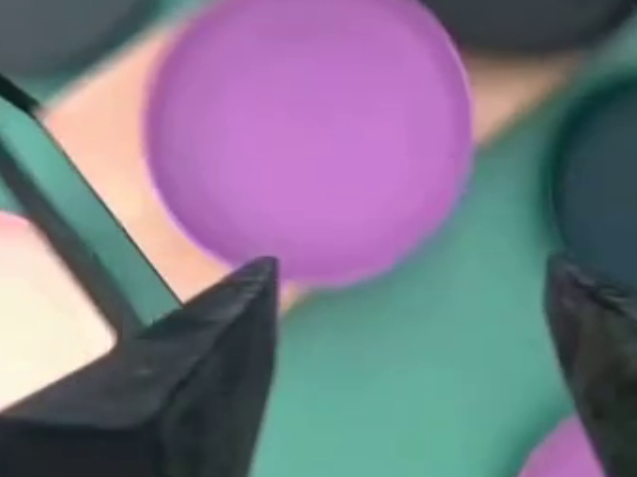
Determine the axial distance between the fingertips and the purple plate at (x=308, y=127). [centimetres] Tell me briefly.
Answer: 28.0 centimetres more.
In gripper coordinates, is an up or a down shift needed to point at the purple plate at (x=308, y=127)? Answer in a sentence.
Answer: Move down.
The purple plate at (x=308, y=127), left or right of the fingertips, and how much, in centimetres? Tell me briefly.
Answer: 5.0 centimetres left, roughly.
